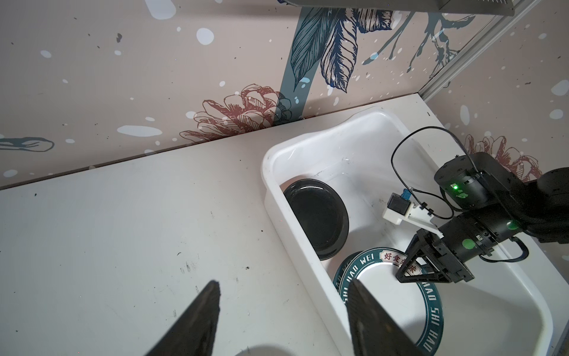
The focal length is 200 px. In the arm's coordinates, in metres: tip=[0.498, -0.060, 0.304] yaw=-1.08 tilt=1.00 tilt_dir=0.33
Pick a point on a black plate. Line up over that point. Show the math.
Black plate: at (317, 216)
Going straight down, the gripper lands at: (239, 294)
Gap right in the image ≈ 0.142 m
Gap up in the image ≈ 0.128 m
Image right, in the arm's axes = (cos(yaw), sin(yaw)) = (cos(-1.08), sin(-1.08)) = (0.471, -0.882)
Image up, in the arm's axes = (-sin(yaw), cos(yaw)) = (0.882, 0.471)
Move = gap right × image right + gap up × image up = 0.142 × (0.471, -0.882) + 0.128 × (0.882, 0.471) = (0.180, -0.065) m
Goal = tip + move = (0.498, -0.060) + (0.180, -0.065) = (0.678, -0.125) m
Distance to move = √(0.180² + (-0.065)²) = 0.191 m
Lined up before the move (within 0.02 m)? 0.191 ≥ 0.02, so no
